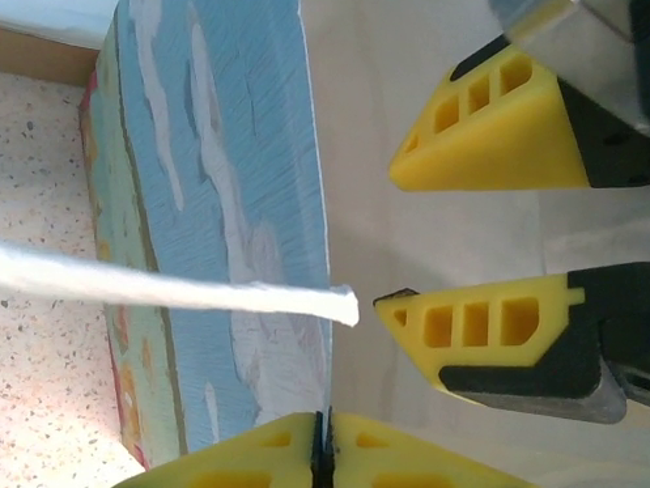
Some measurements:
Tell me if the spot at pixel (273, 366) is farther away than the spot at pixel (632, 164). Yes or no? no
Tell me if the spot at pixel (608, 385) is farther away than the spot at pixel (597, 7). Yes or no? yes
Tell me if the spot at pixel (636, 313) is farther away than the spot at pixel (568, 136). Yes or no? no
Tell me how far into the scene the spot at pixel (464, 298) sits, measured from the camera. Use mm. 129mm
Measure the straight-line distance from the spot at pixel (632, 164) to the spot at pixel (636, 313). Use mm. 71mm
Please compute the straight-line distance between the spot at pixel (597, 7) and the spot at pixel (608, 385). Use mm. 80mm
